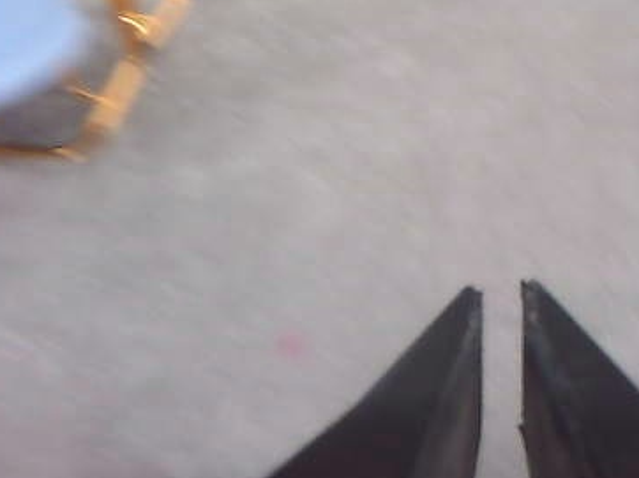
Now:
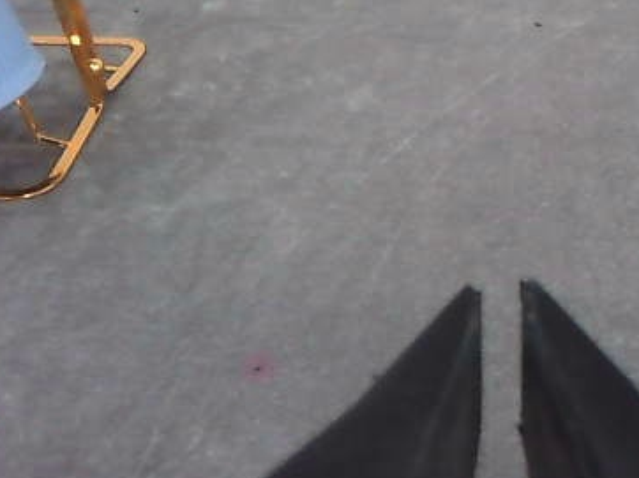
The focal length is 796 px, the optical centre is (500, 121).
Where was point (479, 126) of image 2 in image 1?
[514, 98]
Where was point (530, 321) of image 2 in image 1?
on the gripper
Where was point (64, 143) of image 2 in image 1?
[100, 99]
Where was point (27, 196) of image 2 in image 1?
[65, 155]
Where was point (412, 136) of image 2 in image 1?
[446, 106]
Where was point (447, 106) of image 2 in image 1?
[482, 75]
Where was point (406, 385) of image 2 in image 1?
on the gripper
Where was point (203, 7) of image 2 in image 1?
out of view
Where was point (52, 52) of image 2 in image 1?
out of view
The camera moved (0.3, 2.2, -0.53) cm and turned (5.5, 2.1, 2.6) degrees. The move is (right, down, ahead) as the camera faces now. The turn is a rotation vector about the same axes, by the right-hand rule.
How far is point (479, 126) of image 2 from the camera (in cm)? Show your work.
Same point in image 1: (514, 98)
Lens distortion: small
Corrected for the turn = (514, 98) rotated by (-5.5, -2.1, -2.6) degrees = (485, 175)
Shift in y = 175 - 126 = 49 px
Pixels from centre = 175 - 121 = 54 px
Depth = (focal length * move down - pixels from centre * move ahead) / shift = (796 * 2.2 - 54 * (-0.53)) / 49 = (1751.2 - (-28.62)) / 49 = 1779.82 / 49 = 36.3 cm
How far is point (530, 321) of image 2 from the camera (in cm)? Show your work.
Same point in image 1: it moves with the camera, so can't triangulate
Depth by eye: about 11.1 cm
